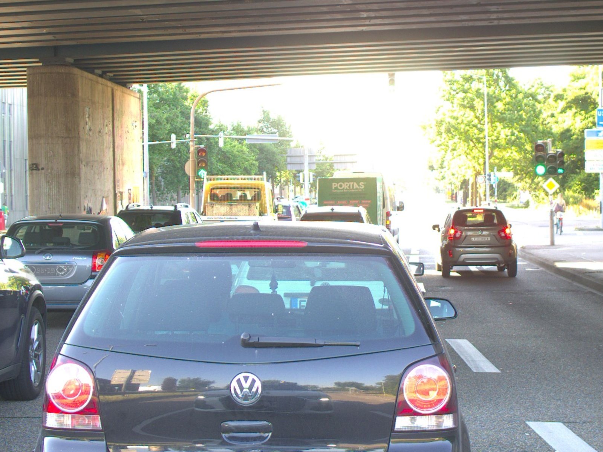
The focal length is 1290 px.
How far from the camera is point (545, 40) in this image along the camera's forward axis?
29.3 m

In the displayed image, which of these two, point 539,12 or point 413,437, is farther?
point 539,12

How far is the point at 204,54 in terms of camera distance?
31123mm

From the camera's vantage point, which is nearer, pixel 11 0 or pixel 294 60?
pixel 11 0

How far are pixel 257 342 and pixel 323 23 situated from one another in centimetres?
2170

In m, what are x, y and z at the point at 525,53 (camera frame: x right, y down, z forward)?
(5.62, -4.29, 32.34)

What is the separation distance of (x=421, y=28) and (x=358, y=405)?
2285cm

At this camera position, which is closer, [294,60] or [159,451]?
[159,451]

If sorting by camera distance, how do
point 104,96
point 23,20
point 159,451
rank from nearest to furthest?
1. point 159,451
2. point 23,20
3. point 104,96

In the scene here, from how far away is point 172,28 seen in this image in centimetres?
2618

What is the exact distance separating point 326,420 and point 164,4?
62.4 feet

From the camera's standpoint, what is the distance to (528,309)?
1998cm

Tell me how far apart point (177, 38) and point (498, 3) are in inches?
295

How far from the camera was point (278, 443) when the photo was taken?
436 cm

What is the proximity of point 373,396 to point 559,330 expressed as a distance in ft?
41.1

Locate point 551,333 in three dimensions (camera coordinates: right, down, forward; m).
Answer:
(3.12, 1.34, 16.14)

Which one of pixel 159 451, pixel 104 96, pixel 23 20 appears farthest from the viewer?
pixel 104 96

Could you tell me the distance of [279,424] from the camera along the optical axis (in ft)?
14.2

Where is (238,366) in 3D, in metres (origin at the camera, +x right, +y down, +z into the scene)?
(-0.21, 0.47, 4.39)

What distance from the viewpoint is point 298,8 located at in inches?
936

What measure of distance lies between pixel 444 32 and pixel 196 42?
19.0ft

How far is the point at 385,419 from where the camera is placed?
14.5 ft

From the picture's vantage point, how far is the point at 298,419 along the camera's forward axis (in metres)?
4.41
